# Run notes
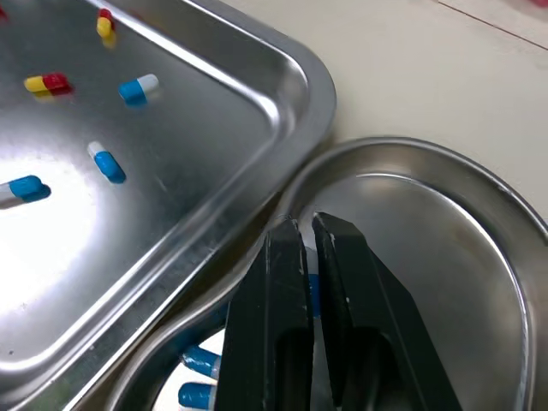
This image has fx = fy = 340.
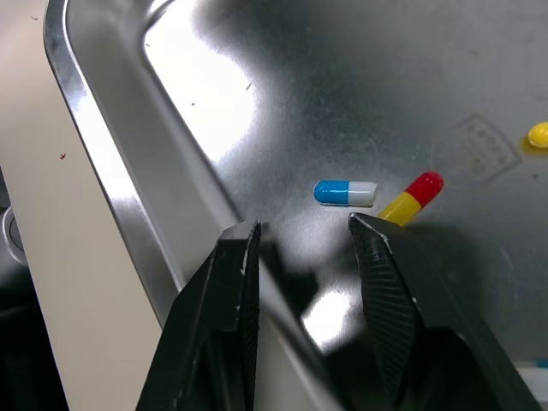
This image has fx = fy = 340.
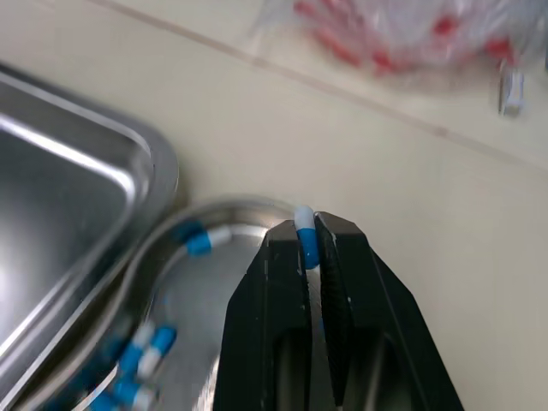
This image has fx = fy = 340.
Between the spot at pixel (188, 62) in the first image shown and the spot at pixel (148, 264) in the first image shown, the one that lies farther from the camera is the spot at pixel (188, 62) in the first image shown.
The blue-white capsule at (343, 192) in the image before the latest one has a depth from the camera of 106 mm.
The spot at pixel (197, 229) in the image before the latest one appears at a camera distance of 106 mm.
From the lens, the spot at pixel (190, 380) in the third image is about 140 mm away.
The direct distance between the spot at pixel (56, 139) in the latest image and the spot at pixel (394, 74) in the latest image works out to 243 mm.
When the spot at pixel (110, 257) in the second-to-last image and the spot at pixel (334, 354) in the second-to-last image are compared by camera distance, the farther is the spot at pixel (110, 257) in the second-to-last image.
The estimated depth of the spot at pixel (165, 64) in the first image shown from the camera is 192 mm.
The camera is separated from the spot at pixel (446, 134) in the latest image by 242 mm.
